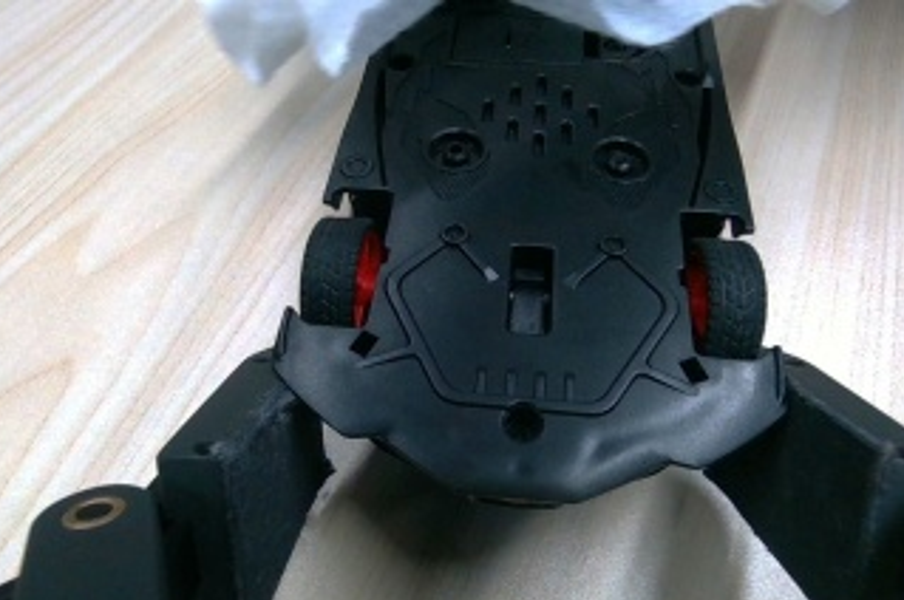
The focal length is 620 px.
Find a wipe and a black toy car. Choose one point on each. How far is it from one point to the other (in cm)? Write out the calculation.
Wipe: pixel (253, 49), depth ≈ 12.0 cm
Black toy car: pixel (520, 341), depth ≈ 7.5 cm
Difference in the image plane ≈ 7.5 cm
Depth difference = 12.0 - 7.5 = 4.5 cm
Total distance = sqrt(difference in the image plane^2 + depth difference^2) = sqrt(7.5^2 + 4.5^2) = 8.7 cm
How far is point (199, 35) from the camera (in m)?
0.177
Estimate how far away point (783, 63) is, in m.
0.162
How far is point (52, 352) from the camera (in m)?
0.127
